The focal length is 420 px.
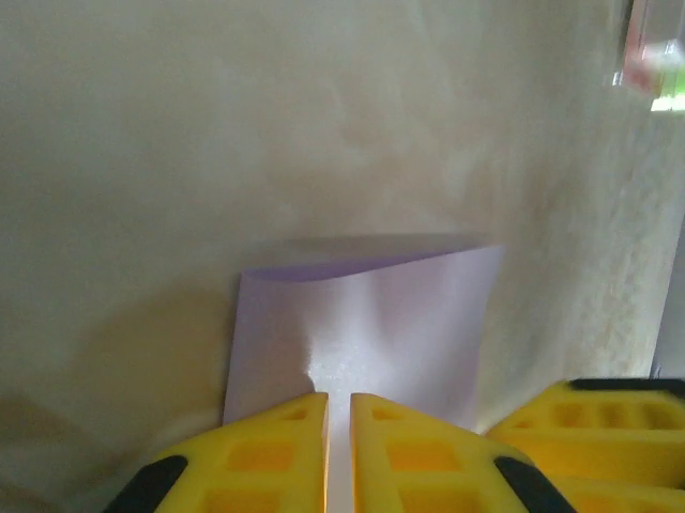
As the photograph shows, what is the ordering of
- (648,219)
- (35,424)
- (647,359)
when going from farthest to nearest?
(647,359)
(648,219)
(35,424)

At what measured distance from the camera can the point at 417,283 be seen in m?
0.11

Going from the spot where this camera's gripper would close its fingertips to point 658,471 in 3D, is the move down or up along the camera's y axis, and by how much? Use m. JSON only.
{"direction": "down", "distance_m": 0.026}

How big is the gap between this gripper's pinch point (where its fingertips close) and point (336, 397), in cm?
0.6

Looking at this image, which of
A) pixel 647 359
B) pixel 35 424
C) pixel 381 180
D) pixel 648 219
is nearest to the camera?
pixel 35 424

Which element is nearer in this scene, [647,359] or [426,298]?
[426,298]

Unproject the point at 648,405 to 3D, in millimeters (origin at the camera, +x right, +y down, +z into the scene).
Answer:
(95, 44, 126)

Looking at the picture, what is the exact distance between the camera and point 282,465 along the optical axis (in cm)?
7.2

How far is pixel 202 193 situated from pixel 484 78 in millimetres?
92

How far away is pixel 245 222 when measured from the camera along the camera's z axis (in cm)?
7.3

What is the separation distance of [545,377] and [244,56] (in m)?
0.21

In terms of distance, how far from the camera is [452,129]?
11.2cm

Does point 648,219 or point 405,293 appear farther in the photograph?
point 648,219

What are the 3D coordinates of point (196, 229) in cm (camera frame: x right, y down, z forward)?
(-2.2, -0.5, 6.7)

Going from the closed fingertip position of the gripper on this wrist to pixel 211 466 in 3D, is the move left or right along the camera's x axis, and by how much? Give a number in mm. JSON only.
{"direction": "left", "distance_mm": 19}

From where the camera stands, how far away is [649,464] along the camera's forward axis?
4.64 inches

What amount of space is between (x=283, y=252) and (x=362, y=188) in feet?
0.08

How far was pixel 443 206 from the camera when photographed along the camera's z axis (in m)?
0.12

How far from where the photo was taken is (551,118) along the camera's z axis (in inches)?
6.19

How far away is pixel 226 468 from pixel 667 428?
0.13 meters

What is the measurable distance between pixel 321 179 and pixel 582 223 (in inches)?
7.00

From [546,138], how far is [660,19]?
4.22 inches

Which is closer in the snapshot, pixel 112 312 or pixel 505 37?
pixel 112 312

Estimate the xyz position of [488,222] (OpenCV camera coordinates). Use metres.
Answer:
(0.050, -0.012, 0.137)

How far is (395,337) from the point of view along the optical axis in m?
0.11

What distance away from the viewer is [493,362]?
0.16 meters

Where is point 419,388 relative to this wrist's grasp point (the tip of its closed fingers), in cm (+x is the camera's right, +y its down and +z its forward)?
(2.4, 0.4, 3.2)
